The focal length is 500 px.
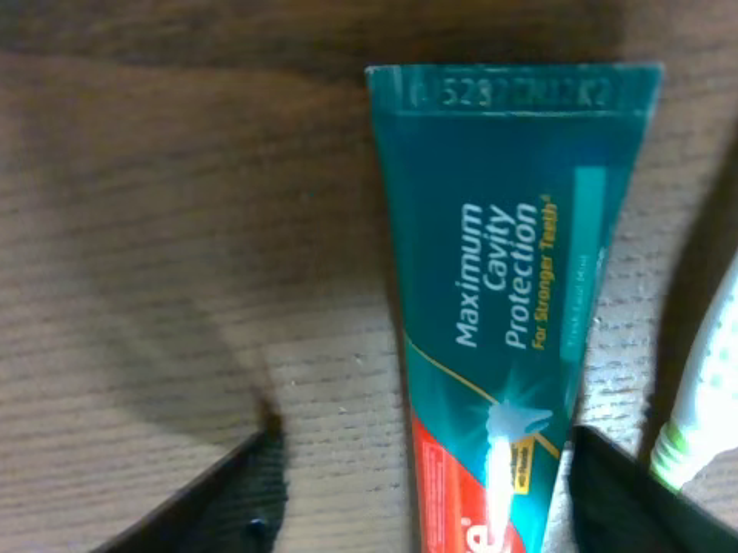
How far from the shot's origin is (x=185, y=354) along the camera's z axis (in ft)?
0.286

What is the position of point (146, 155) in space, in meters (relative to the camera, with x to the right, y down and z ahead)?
(-0.030, -0.016, 0.070)

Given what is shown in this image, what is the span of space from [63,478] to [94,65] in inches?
3.22

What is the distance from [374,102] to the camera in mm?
61

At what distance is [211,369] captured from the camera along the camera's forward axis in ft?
0.292

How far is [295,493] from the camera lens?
0.105 metres

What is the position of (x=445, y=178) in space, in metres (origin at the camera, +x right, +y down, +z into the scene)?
(0.009, -0.012, 0.060)

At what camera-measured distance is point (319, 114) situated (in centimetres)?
6.6

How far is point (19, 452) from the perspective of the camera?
0.101 metres

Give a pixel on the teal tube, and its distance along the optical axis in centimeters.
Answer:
[512,292], 6.4 centimeters

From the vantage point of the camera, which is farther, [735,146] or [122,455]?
[122,455]

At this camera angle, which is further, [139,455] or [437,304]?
[139,455]

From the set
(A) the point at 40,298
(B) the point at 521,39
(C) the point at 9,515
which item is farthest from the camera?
(C) the point at 9,515

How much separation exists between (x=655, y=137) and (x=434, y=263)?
3.6 cm

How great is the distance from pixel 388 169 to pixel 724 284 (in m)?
0.053

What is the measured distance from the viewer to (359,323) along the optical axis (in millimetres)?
83

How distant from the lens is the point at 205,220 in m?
0.075
